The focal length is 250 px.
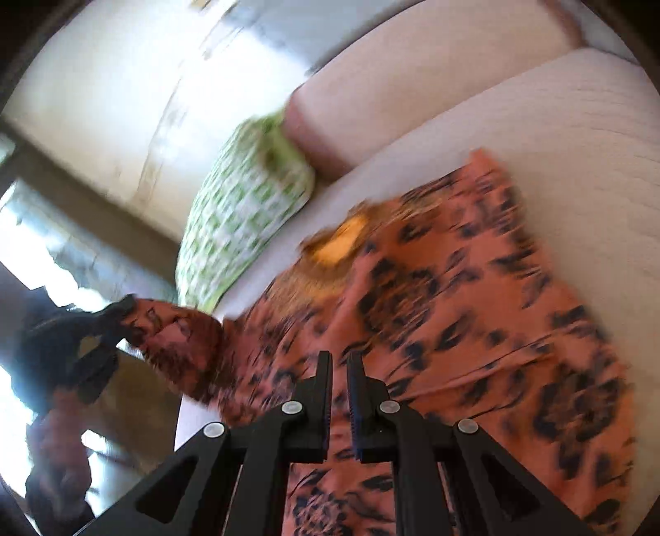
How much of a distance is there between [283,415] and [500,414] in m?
0.124

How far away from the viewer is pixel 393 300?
208mm

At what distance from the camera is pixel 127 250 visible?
879 millimetres

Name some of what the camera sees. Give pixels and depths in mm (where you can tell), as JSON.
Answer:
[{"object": "orange flower-print garment", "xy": [474, 313], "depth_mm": 150}, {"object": "pale seat cushion", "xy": [578, 136]}, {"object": "green-white pillow", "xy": [248, 206], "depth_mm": 472}]

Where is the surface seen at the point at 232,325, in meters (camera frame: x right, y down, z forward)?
(-0.183, 0.064, 0.430)

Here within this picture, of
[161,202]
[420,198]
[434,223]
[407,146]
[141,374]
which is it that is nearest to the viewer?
[434,223]

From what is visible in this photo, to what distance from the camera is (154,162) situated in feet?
2.635

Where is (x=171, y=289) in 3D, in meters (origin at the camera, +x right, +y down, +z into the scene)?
(-0.769, 0.000, 1.019)

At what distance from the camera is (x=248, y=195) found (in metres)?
0.462

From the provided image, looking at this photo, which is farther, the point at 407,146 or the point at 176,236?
the point at 176,236

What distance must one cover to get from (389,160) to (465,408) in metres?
0.379

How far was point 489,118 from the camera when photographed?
23.9 cm

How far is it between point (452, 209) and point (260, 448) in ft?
0.773

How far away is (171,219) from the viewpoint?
3.552ft

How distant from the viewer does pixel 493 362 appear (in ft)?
0.424

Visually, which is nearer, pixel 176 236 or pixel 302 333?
pixel 302 333

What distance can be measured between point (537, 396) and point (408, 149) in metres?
0.383

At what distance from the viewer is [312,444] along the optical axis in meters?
0.061
